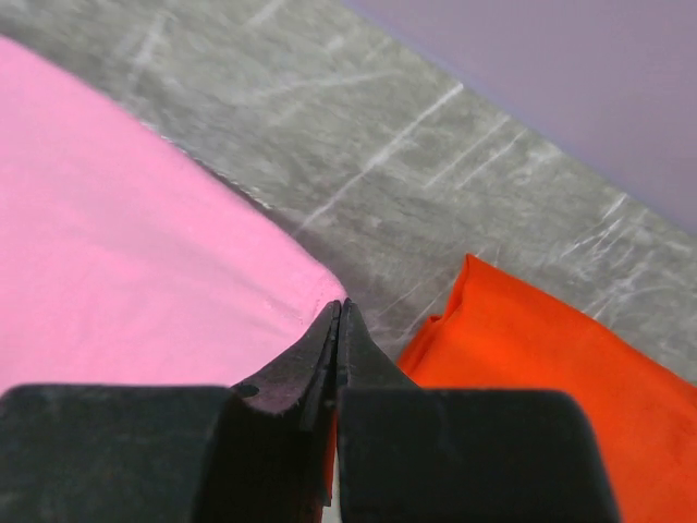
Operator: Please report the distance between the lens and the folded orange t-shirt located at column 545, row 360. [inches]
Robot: ~12.6 inches.
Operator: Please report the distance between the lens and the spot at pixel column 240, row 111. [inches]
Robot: ~13.3 inches.
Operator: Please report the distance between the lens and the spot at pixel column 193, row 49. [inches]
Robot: ~13.3 inches.
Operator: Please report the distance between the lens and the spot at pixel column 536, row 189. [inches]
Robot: ~13.6 inches.
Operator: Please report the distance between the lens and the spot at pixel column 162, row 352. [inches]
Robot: ~9.3 inches.
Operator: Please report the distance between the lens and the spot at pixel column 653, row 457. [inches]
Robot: ~12.6 inches.
